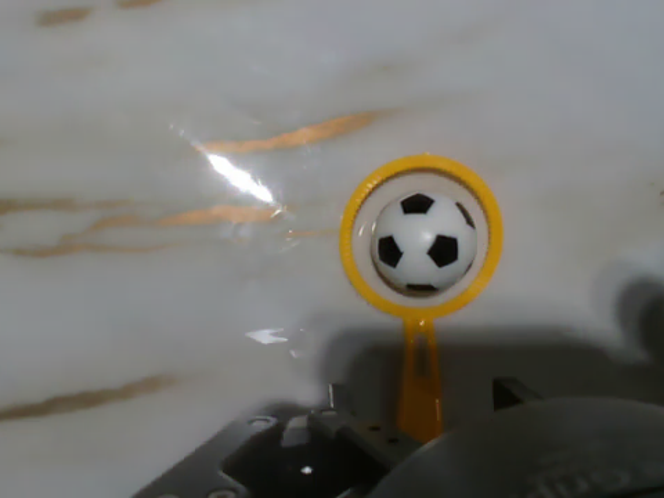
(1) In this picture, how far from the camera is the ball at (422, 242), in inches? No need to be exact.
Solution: The depth is 8 in.
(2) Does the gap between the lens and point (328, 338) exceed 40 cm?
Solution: nope
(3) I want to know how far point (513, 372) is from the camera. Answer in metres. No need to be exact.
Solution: Its depth is about 0.23 m.
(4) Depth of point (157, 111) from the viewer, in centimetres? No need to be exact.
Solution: Its depth is about 23 cm.
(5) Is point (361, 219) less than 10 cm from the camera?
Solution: nope
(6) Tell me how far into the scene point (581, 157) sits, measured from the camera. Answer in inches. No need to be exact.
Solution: The depth is 9 in.
